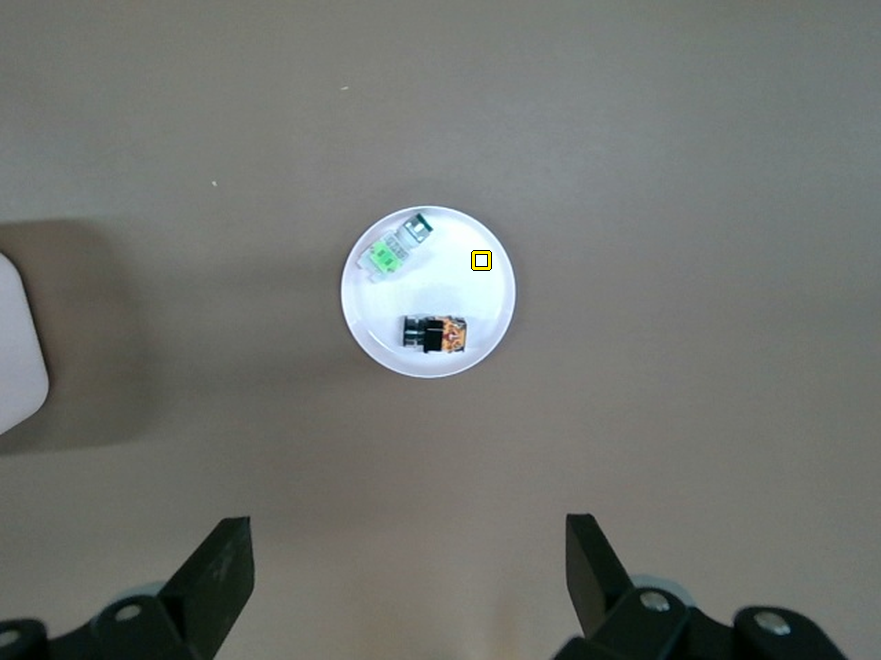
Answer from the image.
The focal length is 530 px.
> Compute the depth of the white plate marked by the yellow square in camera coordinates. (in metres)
0.574m
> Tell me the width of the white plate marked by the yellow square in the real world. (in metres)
0.189m
